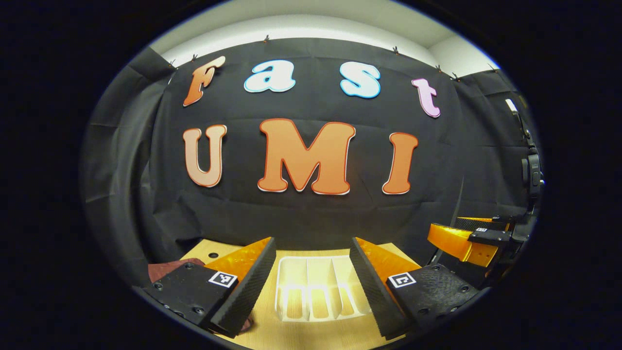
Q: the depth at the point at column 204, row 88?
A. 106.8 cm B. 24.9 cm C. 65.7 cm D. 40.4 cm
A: D
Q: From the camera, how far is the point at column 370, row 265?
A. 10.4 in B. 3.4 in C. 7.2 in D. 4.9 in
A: B
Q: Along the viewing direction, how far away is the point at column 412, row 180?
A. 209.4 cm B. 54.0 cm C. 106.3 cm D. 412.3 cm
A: B
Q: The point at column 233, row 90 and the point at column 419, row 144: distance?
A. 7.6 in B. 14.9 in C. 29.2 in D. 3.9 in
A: C
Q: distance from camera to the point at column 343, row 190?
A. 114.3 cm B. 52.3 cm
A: B
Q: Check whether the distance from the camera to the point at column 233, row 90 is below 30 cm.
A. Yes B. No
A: B
